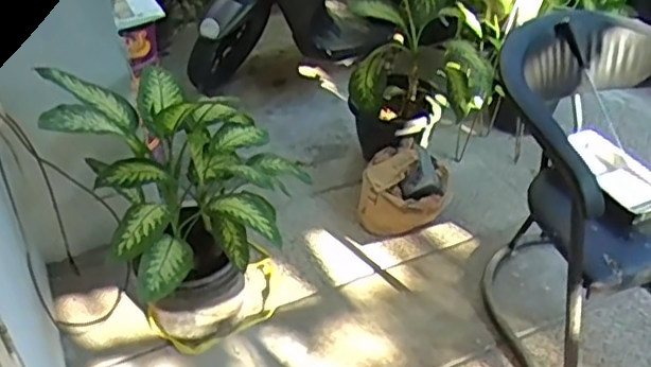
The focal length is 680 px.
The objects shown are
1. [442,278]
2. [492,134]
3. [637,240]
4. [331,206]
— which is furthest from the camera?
[492,134]

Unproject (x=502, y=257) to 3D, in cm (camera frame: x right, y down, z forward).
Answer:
(57.8, 24.1, 223.8)

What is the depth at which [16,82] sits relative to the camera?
5.623ft

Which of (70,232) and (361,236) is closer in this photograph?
(70,232)

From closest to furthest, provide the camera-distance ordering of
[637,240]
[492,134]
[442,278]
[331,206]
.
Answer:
[637,240] < [442,278] < [331,206] < [492,134]

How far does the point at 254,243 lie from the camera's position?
2203 mm

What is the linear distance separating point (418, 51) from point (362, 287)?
2.895ft

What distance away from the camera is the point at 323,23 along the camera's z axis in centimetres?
291.2

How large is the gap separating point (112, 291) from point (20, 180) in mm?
502

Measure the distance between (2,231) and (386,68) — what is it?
1.400 m

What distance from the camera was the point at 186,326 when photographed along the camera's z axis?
6.228 feet

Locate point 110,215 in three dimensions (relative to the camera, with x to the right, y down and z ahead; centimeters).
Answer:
(-63.0, 9.5, 200.7)

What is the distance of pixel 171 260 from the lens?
62.09 inches

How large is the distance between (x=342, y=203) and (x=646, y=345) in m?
1.076

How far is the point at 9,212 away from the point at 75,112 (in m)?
0.371

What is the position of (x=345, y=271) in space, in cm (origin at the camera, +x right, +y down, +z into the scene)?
(6.3, 28.0, 219.3)

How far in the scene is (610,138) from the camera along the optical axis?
6.164ft

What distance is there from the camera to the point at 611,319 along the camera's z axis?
6.807ft

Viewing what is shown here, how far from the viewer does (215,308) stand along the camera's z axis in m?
1.918

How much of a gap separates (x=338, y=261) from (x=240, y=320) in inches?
15.61

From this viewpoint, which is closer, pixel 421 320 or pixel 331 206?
pixel 421 320

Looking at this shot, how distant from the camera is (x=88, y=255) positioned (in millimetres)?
2075

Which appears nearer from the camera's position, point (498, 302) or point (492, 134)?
point (498, 302)
